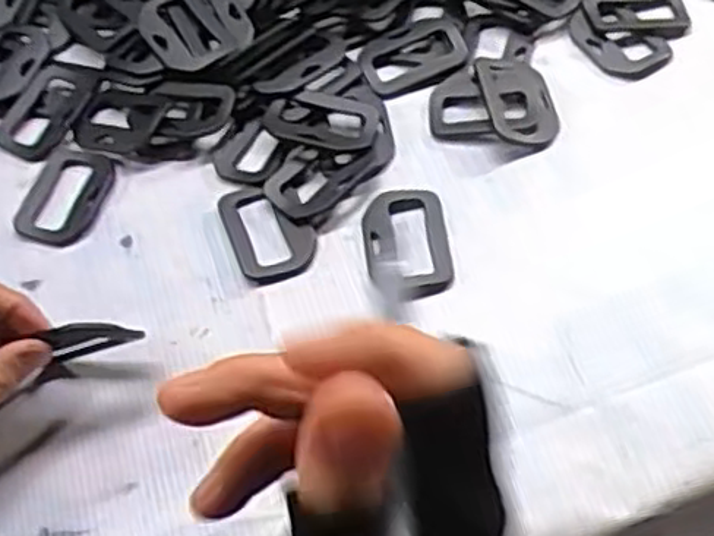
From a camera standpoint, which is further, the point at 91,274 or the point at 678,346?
the point at 91,274

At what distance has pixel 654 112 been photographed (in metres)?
0.519

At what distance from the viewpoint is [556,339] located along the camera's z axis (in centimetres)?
44.1

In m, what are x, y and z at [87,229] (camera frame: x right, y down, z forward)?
(-0.143, -0.021, 0.501)

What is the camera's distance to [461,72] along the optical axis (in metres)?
0.527

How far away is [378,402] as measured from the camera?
0.635ft

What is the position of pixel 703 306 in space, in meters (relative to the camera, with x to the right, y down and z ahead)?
(0.167, 0.019, 0.448)

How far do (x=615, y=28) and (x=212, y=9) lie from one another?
0.777ft

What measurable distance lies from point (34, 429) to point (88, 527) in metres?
0.058

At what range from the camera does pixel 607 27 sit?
0.545 m

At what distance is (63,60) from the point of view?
57.0cm

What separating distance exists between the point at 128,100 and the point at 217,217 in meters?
0.097

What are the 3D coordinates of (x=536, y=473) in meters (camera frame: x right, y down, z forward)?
(0.078, 0.089, 0.405)

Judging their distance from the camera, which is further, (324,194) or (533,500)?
(324,194)

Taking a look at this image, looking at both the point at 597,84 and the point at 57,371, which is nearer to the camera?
the point at 57,371

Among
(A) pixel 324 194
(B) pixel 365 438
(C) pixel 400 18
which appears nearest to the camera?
(B) pixel 365 438

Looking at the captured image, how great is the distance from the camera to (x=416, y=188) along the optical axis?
1.624 feet

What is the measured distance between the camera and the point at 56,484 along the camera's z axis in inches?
16.76

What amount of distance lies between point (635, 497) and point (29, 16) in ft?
1.489

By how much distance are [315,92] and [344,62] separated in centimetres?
3.3

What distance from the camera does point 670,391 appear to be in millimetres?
422

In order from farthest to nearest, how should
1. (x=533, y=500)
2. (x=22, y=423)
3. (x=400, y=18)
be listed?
(x=400, y=18) → (x=22, y=423) → (x=533, y=500)

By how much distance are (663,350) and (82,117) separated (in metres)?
0.341
